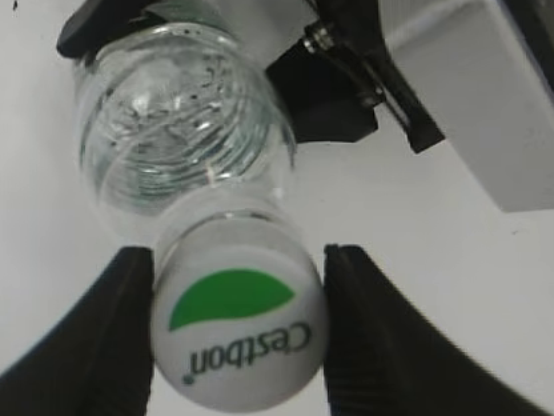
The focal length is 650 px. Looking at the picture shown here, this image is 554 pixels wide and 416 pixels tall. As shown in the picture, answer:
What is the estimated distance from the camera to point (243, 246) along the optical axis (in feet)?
0.351

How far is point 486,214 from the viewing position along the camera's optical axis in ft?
1.158

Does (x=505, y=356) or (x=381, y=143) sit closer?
(x=381, y=143)

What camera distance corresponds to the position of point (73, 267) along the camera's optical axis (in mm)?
296

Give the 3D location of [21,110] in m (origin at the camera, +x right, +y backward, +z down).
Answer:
(-0.103, -0.258, -0.039)

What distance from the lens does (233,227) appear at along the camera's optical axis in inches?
4.42

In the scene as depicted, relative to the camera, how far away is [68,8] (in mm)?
247

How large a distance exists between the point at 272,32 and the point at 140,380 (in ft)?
0.642

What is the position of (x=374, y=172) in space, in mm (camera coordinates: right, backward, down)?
(48, -321, -17)

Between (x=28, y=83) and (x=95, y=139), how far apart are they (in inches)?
4.17

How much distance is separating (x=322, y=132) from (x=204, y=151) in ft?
0.229

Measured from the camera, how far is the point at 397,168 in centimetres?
32.4

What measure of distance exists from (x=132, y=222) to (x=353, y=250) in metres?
0.075

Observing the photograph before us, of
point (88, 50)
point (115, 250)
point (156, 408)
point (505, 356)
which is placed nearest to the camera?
point (88, 50)

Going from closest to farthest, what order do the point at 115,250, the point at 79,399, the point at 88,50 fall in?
the point at 79,399 < the point at 88,50 < the point at 115,250

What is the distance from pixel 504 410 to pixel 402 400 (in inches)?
0.42

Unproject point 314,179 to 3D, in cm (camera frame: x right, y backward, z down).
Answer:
(1.8, -31.3, -1.4)

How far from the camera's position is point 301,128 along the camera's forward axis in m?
0.219

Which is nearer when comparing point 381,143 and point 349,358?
point 349,358

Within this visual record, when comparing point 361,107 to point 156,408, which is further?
point 156,408

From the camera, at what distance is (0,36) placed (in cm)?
24.4

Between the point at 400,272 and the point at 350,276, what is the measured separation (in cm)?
25.5

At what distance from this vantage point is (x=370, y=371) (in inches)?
3.57
